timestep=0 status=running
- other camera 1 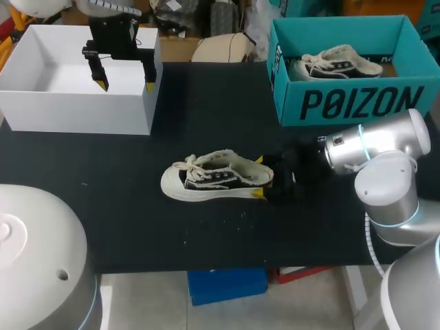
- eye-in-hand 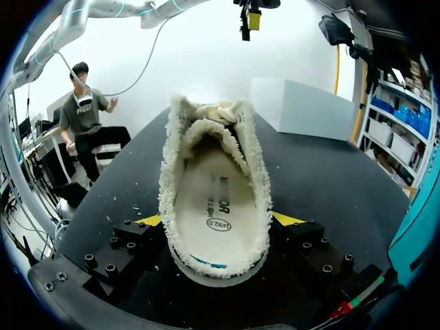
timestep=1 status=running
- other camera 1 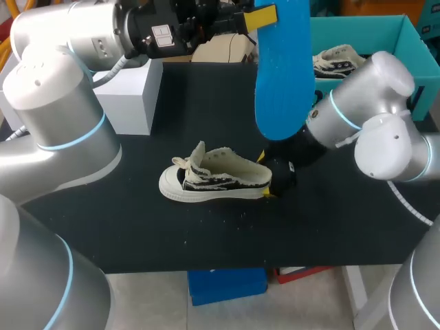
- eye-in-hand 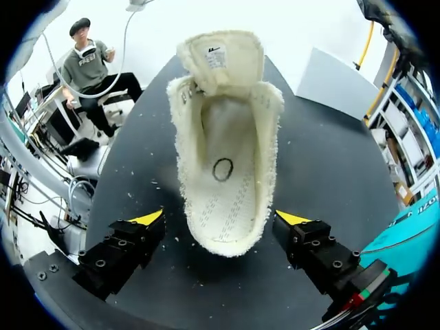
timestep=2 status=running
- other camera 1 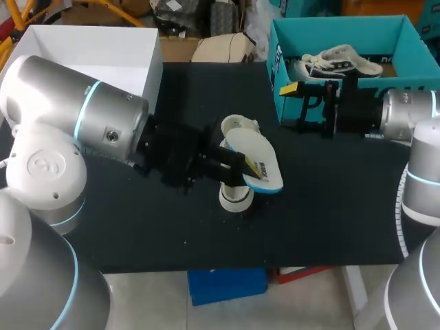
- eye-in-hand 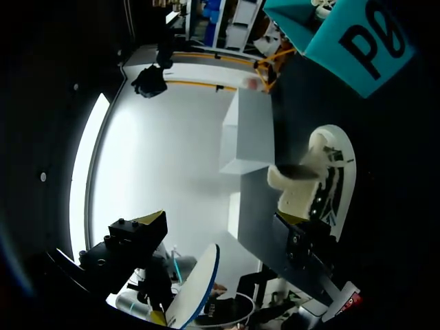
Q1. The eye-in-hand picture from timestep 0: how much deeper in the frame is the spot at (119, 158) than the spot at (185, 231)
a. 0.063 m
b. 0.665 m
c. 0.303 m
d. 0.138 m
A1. d

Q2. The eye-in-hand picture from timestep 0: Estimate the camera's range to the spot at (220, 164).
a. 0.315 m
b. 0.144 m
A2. b

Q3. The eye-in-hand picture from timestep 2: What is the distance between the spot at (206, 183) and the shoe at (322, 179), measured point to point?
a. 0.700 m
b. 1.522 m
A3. b

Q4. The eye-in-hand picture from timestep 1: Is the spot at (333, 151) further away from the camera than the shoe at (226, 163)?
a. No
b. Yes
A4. b

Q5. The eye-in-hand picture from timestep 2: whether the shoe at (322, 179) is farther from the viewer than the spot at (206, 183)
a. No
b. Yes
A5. a

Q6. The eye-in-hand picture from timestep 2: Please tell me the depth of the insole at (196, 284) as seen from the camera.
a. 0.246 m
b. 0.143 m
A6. b

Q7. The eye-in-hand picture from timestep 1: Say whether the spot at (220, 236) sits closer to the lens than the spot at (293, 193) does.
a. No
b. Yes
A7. b

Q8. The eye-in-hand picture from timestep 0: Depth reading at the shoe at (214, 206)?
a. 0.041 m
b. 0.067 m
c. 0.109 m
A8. c

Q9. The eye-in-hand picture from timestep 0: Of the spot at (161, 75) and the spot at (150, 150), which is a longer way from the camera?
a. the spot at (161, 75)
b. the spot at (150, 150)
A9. a

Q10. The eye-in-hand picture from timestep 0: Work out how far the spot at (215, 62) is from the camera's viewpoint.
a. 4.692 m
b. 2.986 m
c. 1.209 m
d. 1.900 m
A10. c

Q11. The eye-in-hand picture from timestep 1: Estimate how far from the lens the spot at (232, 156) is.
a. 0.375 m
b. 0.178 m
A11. b

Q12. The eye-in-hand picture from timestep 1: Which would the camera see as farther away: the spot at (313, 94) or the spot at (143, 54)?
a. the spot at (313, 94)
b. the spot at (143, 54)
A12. b

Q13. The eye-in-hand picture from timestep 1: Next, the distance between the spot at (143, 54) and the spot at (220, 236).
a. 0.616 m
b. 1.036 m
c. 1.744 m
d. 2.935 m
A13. c

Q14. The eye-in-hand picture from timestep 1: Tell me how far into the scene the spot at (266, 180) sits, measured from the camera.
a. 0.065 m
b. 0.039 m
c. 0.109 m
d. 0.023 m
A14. c

